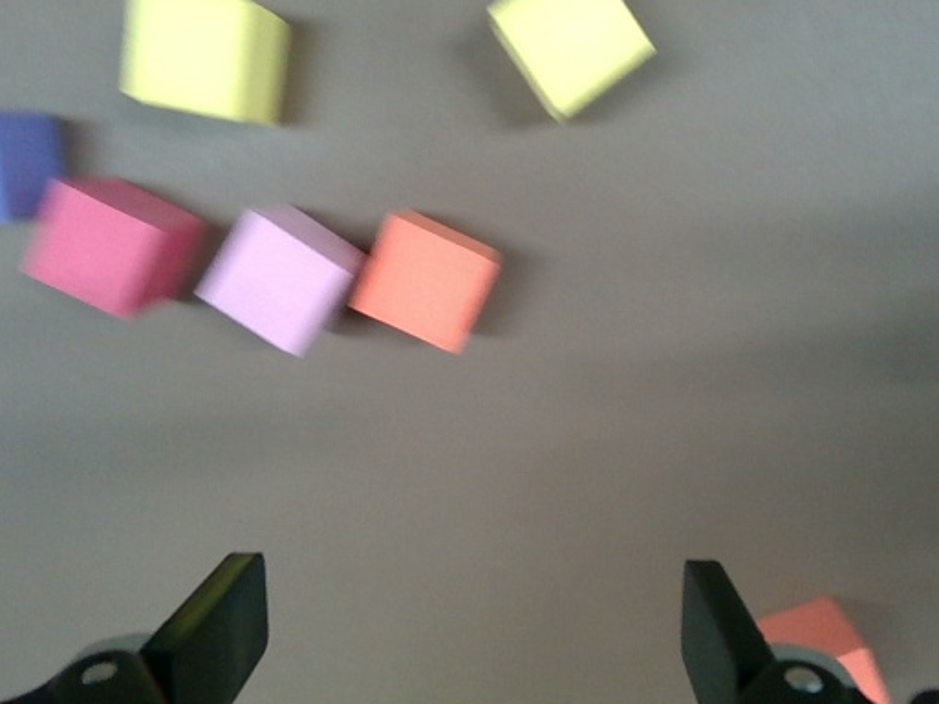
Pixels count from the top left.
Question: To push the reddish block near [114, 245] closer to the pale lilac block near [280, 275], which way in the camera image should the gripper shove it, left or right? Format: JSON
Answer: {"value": "right"}

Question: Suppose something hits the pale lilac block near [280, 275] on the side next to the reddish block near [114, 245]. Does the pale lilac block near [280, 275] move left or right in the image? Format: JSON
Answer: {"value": "right"}

